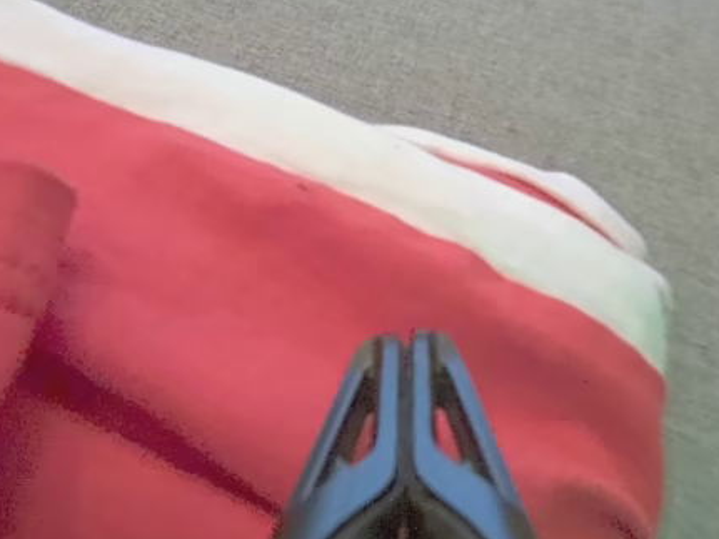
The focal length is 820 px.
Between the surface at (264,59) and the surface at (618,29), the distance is 10.1 centimeters.
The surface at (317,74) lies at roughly 21.9 centimeters from the camera.
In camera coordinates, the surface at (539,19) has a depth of 23.6 centimeters.
